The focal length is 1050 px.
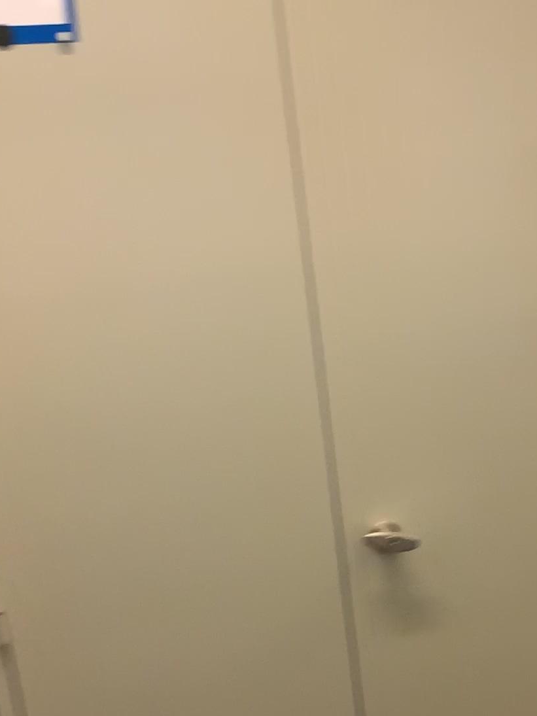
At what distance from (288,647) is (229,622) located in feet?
0.32

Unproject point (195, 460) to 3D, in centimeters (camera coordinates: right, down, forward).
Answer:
(-10, 14, 142)

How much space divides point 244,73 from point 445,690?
935 mm

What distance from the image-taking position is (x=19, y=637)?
139 cm

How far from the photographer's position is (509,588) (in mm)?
1551

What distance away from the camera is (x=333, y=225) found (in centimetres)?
142

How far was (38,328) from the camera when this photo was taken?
53.4 inches

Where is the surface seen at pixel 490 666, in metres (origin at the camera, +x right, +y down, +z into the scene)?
(0.34, 0.47, 1.56)

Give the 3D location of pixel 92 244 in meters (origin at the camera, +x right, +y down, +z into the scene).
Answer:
(-0.22, -0.14, 1.36)

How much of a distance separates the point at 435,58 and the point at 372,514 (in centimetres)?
63

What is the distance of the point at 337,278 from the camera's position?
1.43 metres

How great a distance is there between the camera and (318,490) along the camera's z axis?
4.81 feet

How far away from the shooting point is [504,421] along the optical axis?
1509 mm

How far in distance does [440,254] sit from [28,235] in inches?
21.5

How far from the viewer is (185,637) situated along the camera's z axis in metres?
1.45

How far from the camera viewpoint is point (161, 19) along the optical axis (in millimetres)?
1341
